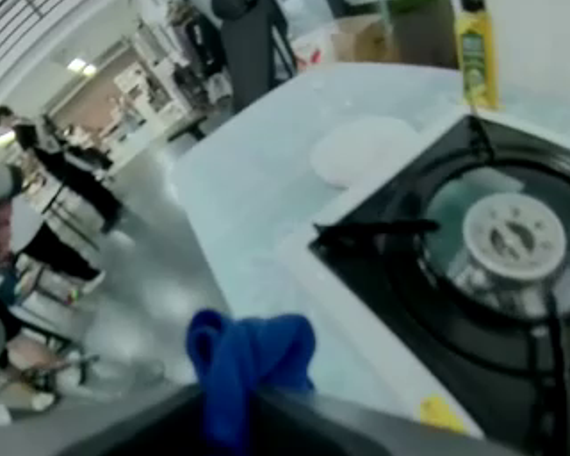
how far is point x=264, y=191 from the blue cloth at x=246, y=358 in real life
I'd say 14.3 inches.
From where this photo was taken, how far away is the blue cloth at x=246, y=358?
Around 4.0 inches.
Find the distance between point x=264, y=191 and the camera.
About 17.6 inches from the camera.
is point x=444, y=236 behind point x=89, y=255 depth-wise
no
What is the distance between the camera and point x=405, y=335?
Roughly 5.9 inches from the viewpoint.
